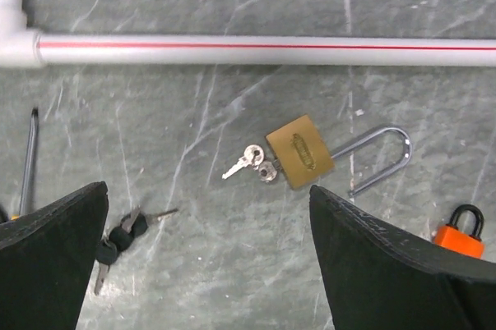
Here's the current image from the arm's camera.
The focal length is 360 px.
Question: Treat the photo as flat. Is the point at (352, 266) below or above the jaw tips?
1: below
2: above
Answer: 1

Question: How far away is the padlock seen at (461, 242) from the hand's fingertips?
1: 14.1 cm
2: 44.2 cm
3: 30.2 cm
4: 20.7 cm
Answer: 3

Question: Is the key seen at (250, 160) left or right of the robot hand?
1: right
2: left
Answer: 1

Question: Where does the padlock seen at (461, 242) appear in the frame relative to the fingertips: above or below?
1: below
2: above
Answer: 1

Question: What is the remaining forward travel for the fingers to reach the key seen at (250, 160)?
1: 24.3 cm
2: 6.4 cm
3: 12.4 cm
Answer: 3

